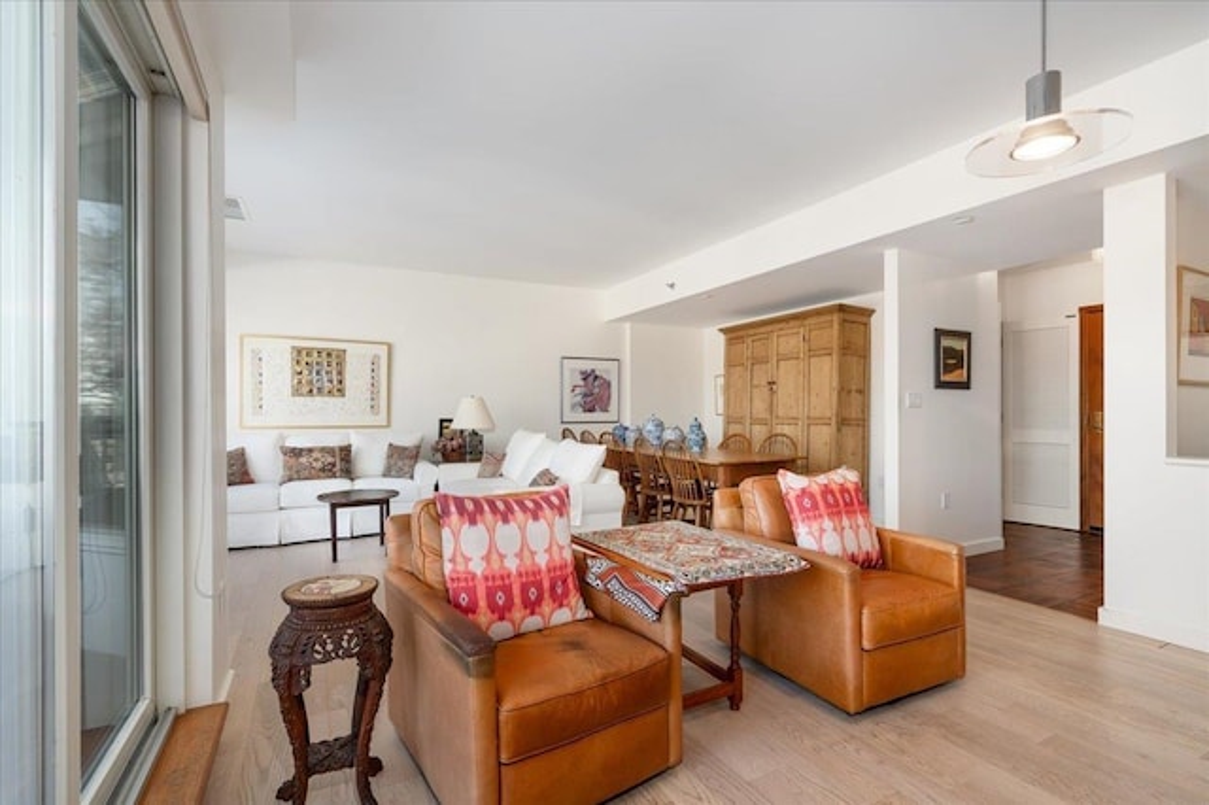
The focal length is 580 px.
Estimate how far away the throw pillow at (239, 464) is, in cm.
503.3
